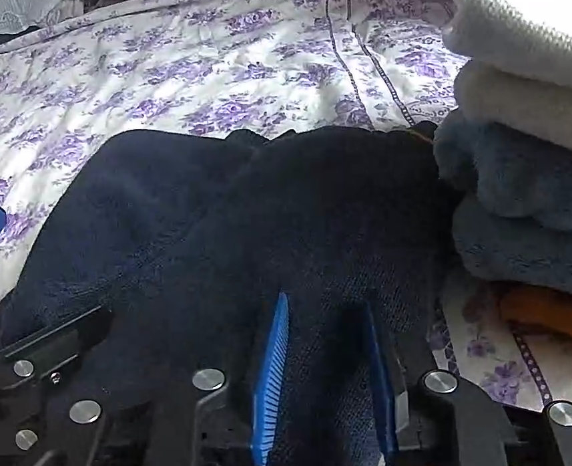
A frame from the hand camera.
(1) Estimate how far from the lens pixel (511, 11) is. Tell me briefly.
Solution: Along the camera's viewing axis, pixel (511, 11) is 0.082m out.
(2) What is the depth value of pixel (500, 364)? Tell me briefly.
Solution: Pixel (500, 364) sits 0.137m from the camera.
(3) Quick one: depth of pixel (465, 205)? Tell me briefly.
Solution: The estimated depth of pixel (465, 205) from the camera is 0.151m.
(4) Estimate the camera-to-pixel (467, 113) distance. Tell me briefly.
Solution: The depth of pixel (467, 113) is 0.123m.
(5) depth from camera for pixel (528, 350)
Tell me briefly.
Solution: Pixel (528, 350) appears at a camera distance of 0.139m.
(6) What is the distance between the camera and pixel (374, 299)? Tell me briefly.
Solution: From where the picture was taken, pixel (374, 299) is about 0.126m away.
